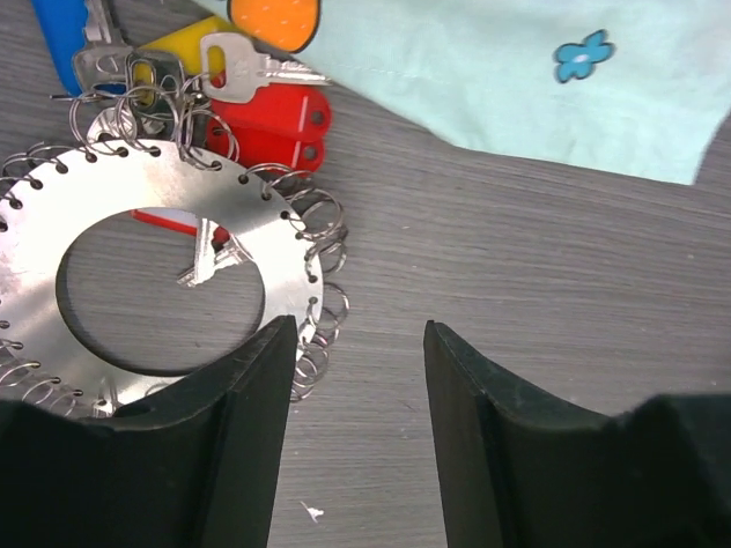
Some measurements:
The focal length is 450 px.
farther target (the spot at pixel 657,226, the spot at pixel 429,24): the spot at pixel 657,226
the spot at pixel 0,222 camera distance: 17.1 cm
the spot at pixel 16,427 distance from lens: 3.5 cm
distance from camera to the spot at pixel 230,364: 10.0 cm
